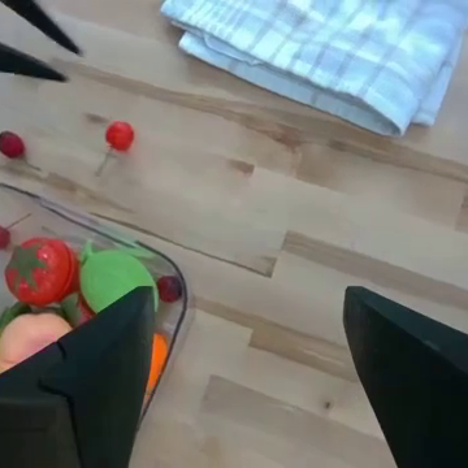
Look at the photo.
To centre the lime-green fruit located at (113, 272), which direction would be productive to pan, left or right?
a. right b. left
Answer: b
If this photo were mirrored horizontally, which would appear on the left, the lime-green fruit located at (113, 272) or the red tomato located at (42, 267)?
a. the red tomato b. the lime-green fruit
Answer: b
